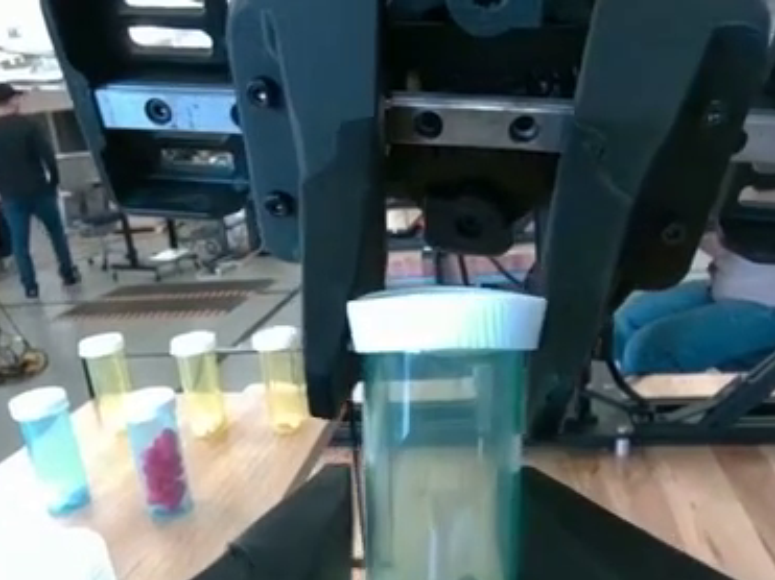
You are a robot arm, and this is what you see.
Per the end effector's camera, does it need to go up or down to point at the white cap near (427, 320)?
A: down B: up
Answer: B: up
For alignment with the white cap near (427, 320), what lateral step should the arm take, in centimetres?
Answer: 0.3 centimeters left.
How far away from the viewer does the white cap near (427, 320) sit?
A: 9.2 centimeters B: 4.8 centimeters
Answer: A: 9.2 centimeters
